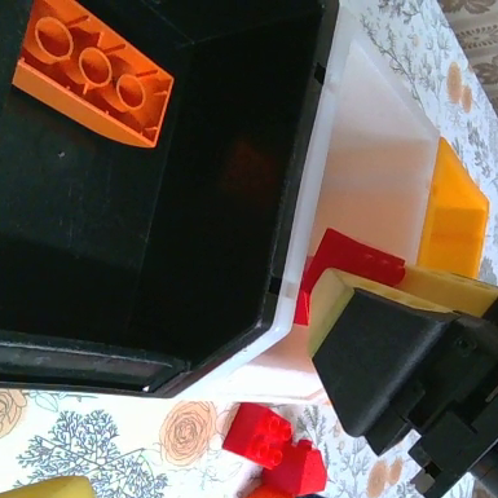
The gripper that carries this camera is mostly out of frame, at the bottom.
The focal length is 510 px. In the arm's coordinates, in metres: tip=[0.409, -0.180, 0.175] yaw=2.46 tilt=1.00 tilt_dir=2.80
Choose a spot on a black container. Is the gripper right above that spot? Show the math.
Black container: pixel (87, 356)
Where the gripper would land: (4, 384)
Gap right in the picture ≈ 0.022 m
Gap up in the picture ≈ 0.006 m
Picture right, in the arm's axes = (cos(yaw), sin(yaw)) = (cos(2.46), sin(2.46)) = (-0.777, 0.630)
Picture up, in the arm's axes = (-sin(yaw), cos(yaw)) = (-0.630, -0.777)
Move = gap right × picture right + gap up × picture up = 0.022 × (-0.777, 0.630) + 0.006 × (-0.630, -0.777) = (-0.021, 0.009) m
Target = tip + move = (0.409, -0.180) + (-0.021, 0.009) = (0.388, -0.171) m
Distance to move = √((-0.021)² + 0.009²) = 0.023 m
Lined up (within 0.02 m)? 0.023 ≥ 0.02, so no
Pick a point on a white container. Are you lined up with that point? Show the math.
White container: pixel (371, 144)
Where the gripper would land: (4, 384)
Gap right in the picture ≈ 0.222 m
Gap up in the picture ≈ 0.100 m
Picture right, in the arm's axes = (cos(yaw), sin(yaw)) = (cos(2.46), sin(2.46)) = (-0.777, 0.630)
Picture up, in the arm's axes = (-sin(yaw), cos(yaw)) = (-0.630, -0.777)
Move = gap right × picture right + gap up × picture up = 0.222 × (-0.777, 0.630) + 0.100 × (-0.630, -0.777) = (-0.235, 0.062) m
Target = tip + move = (0.409, -0.180) + (-0.235, 0.062) = (0.174, -0.118) m
Distance to move = √((-0.235)² + 0.062²) = 0.243 m
Lined up (within 0.02 m)? 0.243 ≥ 0.02, so no
